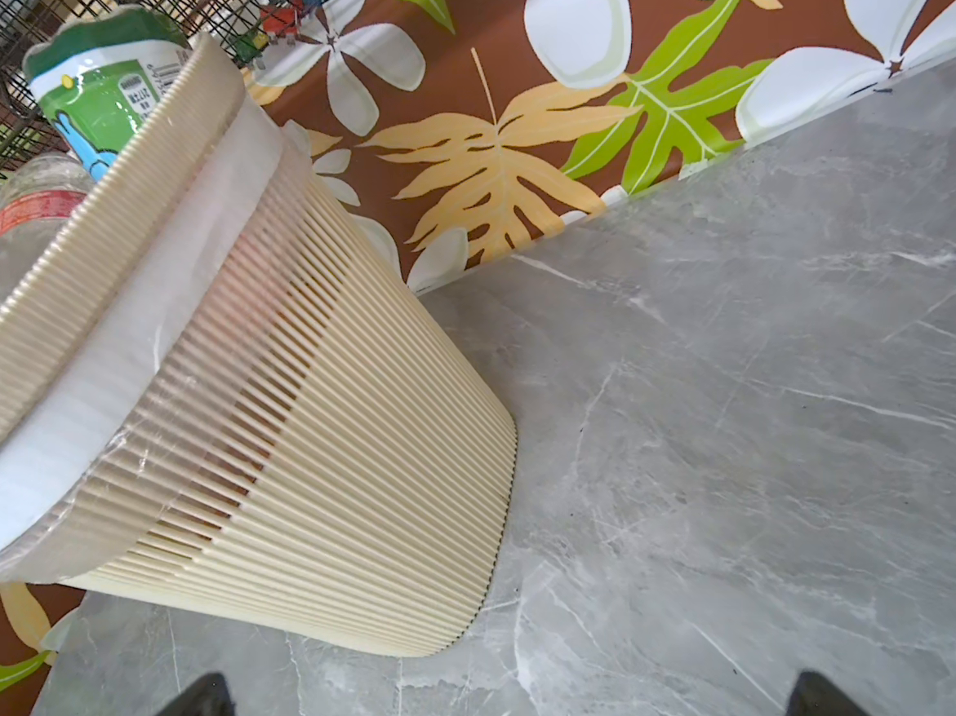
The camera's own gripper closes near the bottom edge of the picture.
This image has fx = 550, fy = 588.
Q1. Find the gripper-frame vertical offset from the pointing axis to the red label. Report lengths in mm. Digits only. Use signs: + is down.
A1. -51

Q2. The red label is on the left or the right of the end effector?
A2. left

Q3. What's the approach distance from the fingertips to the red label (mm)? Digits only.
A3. 173

